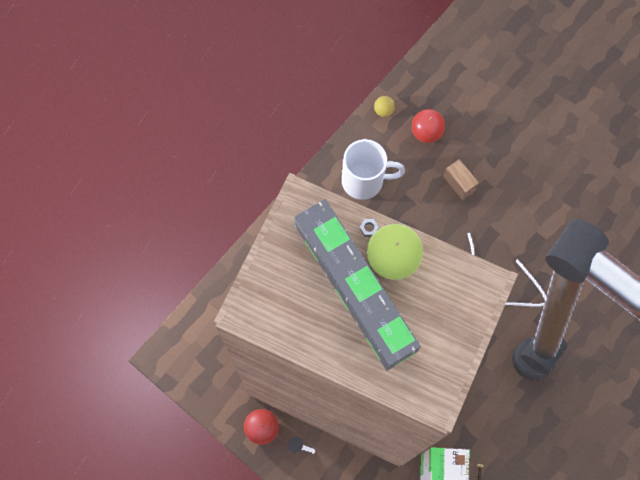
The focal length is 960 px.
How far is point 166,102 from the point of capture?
2.820 m

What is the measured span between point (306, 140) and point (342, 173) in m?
1.015

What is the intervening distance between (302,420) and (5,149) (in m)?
1.510

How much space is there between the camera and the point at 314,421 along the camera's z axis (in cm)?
161.3

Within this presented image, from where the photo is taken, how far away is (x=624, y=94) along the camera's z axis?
6.167ft

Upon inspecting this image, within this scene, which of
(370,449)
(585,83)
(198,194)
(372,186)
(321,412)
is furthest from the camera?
(198,194)

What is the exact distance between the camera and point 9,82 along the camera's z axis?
2835 millimetres

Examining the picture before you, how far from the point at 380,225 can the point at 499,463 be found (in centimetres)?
70.8

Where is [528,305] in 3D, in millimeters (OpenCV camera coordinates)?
(381, 120, 1753)

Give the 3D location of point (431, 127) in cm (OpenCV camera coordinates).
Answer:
(20.9, -21.1, 179.6)

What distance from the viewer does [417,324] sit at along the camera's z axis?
1.116m

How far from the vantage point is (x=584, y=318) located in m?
1.751

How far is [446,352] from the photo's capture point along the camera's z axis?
110.6 centimetres

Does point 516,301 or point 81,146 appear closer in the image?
point 516,301

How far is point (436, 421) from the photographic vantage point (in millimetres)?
1084

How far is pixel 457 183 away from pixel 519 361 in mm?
345

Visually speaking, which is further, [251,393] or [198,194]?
[198,194]
